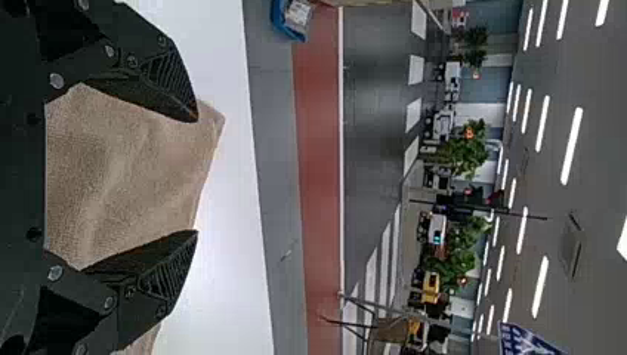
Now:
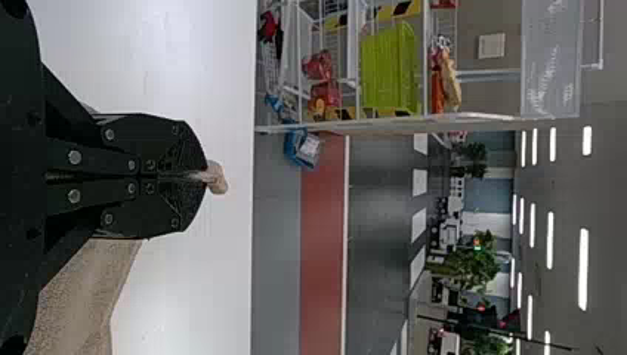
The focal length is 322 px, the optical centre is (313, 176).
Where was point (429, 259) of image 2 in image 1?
[422, 149]
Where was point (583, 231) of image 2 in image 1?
[578, 110]
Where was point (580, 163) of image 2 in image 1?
[589, 37]
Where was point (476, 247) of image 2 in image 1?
[468, 136]
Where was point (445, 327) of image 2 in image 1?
[434, 210]
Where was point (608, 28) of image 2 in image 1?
out of view
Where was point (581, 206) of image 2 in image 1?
[581, 85]
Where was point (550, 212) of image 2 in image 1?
[547, 96]
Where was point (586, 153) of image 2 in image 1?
[598, 23]
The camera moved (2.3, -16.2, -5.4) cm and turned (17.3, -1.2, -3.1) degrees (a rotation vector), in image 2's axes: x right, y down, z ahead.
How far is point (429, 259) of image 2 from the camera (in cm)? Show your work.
Match in image 1: (422, 149)
Lens distortion: small
With the camera's turn undone = (422, 149) rotated by (-17.3, 1.2, 3.1) degrees = (431, 254)
Disparity in y = 254 - 259 = -5 px, too small to triangulate
Estimated depth ≈ 840.9 cm
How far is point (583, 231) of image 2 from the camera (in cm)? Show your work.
Match in image 1: (578, 110)
Lens distortion: small
With the camera's turn undone = (578, 110) rotated by (-17.3, 1.2, 3.1) degrees = (588, 223)
Disparity in y = 223 - 231 = -8 px, too small to triangulate
Estimated depth ≈ 501.8 cm
